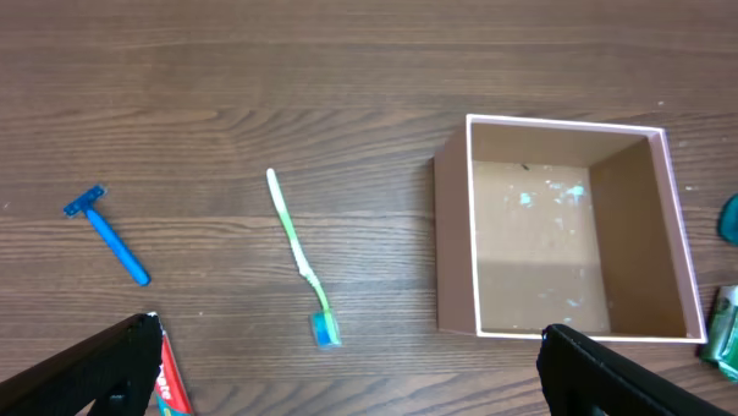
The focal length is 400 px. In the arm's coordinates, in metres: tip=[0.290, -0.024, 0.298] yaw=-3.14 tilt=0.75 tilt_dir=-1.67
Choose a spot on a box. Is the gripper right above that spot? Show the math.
Box: pixel (562, 250)
Spot straight below the gripper: (317, 321)
Offset right in the picture ≈ 0.261 m
Offset up in the picture ≈ 0.076 m
Picture right, in the arm's axes = (cos(yaw), sin(yaw)) = (cos(-3.14), sin(-3.14)) = (-1.000, -0.002)
Picture up, in the arm's axes = (-sin(yaw), cos(yaw)) = (0.002, -1.000)
Move = offset right · picture right + offset up · picture up = 0.261 · (-1.000, -0.002) + 0.076 · (0.002, -1.000) = (-0.261, -0.077) m
New position = tip + move = (0.290, -0.024) + (-0.261, -0.077) = (0.029, -0.101) m
Distance to move = √((-0.261)² + (-0.077)²) = 0.272 m
Lined up (within 0.02 m)? 0.272 ≥ 0.02, so no
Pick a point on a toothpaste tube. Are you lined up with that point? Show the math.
Toothpaste tube: pixel (171, 384)
Spot straight below the gripper: (317, 321)
Offset right in the picture ≈ -0.126 m
Offset up in the picture ≈ -0.055 m
Picture right, in the arm's axes = (cos(yaw), sin(yaw)) = (cos(-3.14), sin(-3.14)) = (-1.000, -0.002)
Picture up, in the arm's axes = (-sin(yaw), cos(yaw)) = (0.002, -1.000)
Move = offset right · picture right + offset up · picture up = -0.126 · (-1.000, -0.002) + (-0.055) · (0.002, -1.000) = (0.126, 0.055) m
New position = tip + move = (0.290, -0.024) + (0.126, 0.055) = (0.416, 0.031) m
Distance to move = √(0.126² + 0.055²) = 0.137 m
Lined up (within 0.02 m)? 0.137 ≥ 0.02, so no
